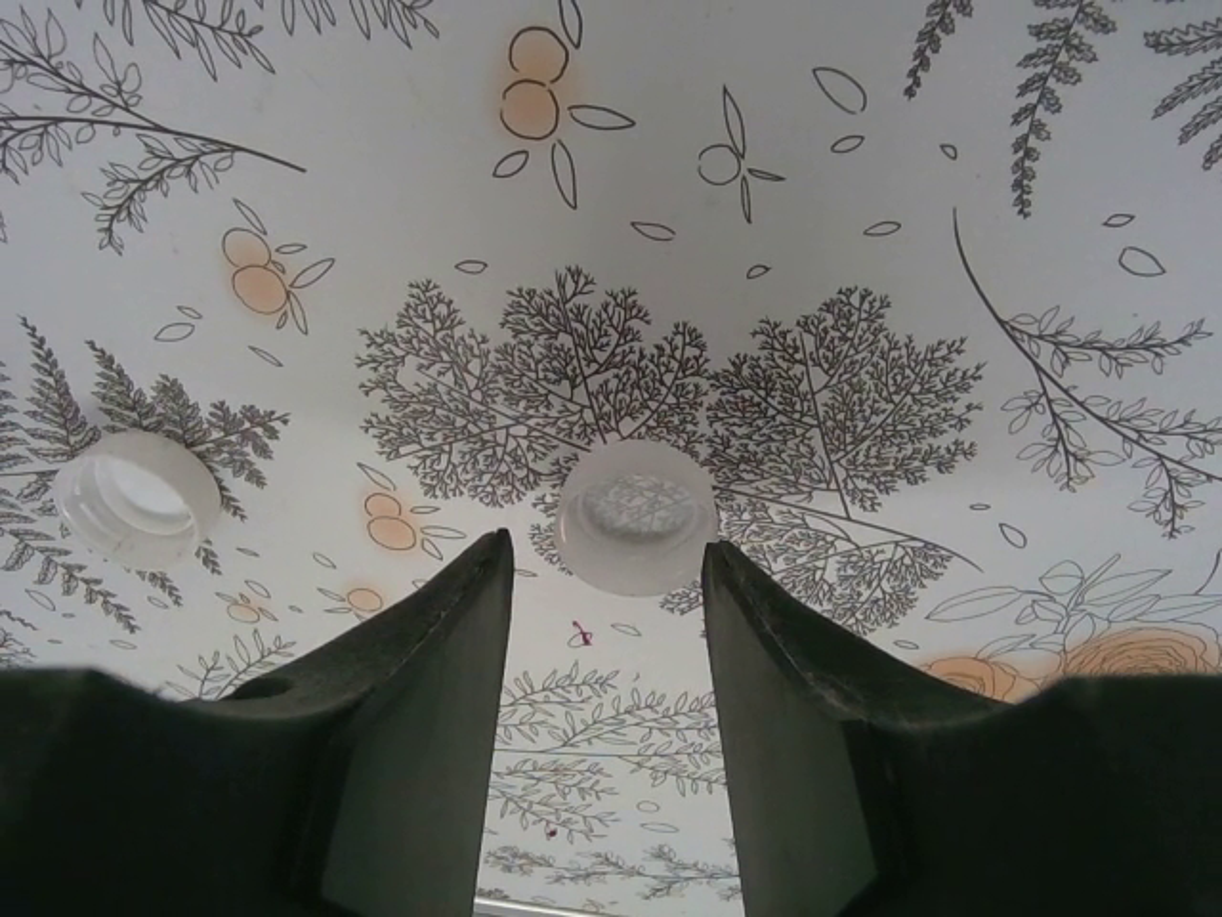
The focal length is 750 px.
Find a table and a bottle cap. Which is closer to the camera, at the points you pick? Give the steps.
Table: pixel (862, 190), depth ≈ 12.2 cm
Bottle cap: pixel (638, 514), depth ≈ 16.2 cm
Comparison: 12.2 < 16.2
Answer: table
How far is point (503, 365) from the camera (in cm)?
14.5
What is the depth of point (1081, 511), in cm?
15.3
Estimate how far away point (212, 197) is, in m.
0.131
